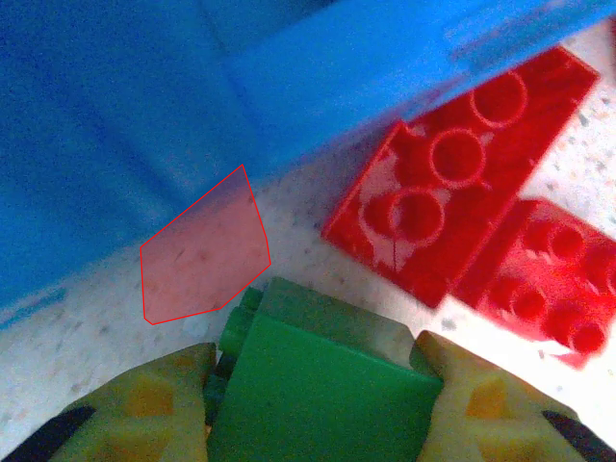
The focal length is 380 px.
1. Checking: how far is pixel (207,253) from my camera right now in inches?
4.1 inches
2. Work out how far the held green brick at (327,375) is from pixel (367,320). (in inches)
1.0 inches
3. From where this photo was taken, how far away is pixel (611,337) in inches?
4.3 inches
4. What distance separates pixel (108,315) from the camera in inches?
4.2 inches
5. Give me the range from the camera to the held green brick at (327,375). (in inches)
2.7 inches
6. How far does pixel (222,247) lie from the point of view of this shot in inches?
4.1 inches
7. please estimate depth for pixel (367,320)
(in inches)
3.7 inches
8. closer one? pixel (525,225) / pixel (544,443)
Pixel (544,443)
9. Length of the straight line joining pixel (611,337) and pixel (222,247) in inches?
4.5 inches
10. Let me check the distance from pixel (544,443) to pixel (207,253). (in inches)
3.3 inches
